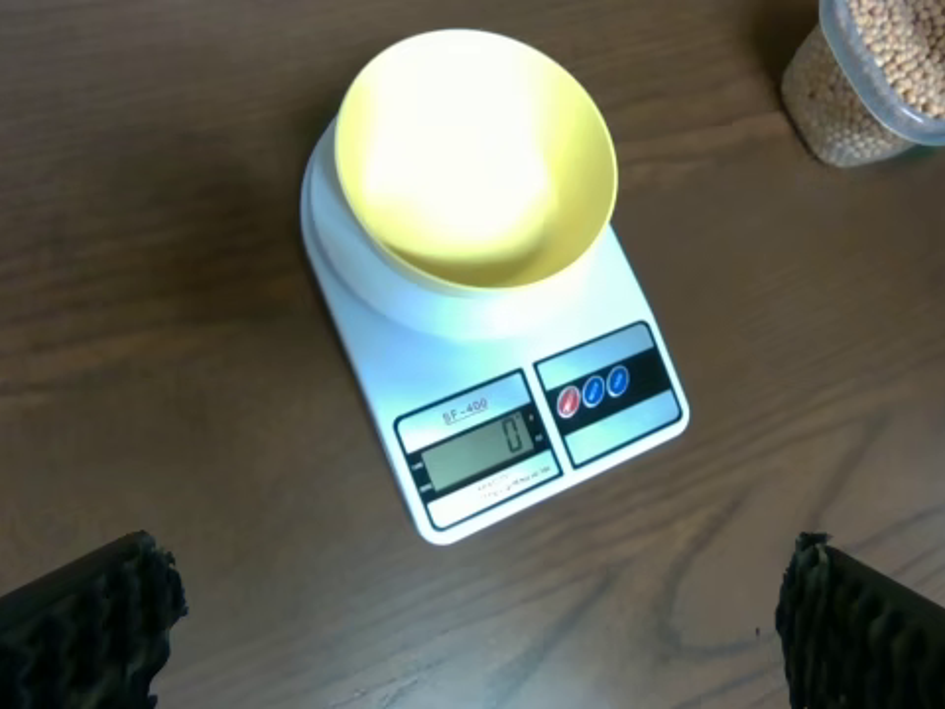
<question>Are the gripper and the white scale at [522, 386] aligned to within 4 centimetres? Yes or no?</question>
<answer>no</answer>
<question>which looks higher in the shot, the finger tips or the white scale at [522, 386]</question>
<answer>In the shot, the white scale at [522, 386] appears higher than the finger tips.</answer>
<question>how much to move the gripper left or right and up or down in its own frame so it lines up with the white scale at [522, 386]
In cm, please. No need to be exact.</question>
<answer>To center the white scale at [522, 386] on the tool axis, the gripper moves 2 centimetres right and 8 centimetres down.</answer>
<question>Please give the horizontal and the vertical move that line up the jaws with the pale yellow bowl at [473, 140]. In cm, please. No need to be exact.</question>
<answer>I'd say 1 centimetre to the left and 3 centimetres up.</answer>
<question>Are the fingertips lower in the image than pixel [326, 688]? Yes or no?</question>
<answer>No.</answer>
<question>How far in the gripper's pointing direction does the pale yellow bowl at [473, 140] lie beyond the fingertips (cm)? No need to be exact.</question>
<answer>Roughly 25 centimetres ahead of the tips.</answer>
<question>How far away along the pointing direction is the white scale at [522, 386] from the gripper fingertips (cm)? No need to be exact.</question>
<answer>Estimated 20 centimetres.</answer>
